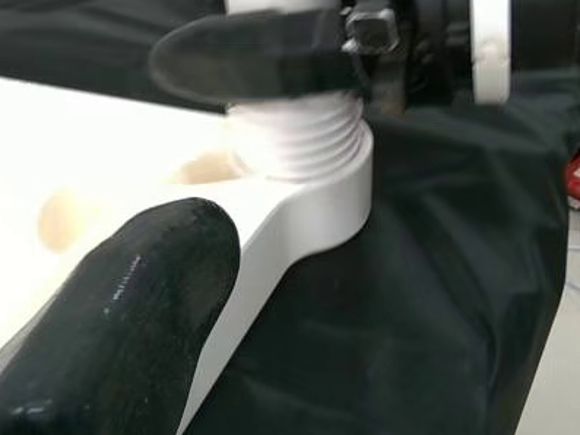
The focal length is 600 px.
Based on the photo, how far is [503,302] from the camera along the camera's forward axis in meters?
0.218

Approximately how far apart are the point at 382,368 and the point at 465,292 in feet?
0.153

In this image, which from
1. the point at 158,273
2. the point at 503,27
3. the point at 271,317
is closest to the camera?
the point at 158,273

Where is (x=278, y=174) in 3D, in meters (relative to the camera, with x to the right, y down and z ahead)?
(-0.004, -0.016, 0.220)

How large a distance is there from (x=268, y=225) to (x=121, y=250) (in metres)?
0.133

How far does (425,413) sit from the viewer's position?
18.7 centimetres

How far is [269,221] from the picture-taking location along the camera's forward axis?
212mm

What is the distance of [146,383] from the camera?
7.0 cm

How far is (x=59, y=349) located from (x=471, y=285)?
0.186m

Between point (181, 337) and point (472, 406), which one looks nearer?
point (181, 337)

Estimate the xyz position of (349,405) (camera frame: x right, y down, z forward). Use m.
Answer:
(0.020, 0.060, 0.193)

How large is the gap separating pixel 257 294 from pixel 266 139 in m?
0.056

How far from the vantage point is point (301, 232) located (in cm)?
23.2

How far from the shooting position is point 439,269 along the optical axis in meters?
0.232

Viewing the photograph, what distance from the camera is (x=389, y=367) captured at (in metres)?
0.201

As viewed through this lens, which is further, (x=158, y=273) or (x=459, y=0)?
(x=459, y=0)

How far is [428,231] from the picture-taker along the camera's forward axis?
9.83 inches

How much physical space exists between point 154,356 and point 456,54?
0.130 meters

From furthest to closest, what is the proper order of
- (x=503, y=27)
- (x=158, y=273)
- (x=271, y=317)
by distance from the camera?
(x=271, y=317) → (x=503, y=27) → (x=158, y=273)

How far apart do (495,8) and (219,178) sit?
0.133 meters

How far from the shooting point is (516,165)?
27.4 centimetres

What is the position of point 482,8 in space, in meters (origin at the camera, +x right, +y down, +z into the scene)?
(0.052, -0.057, 0.154)
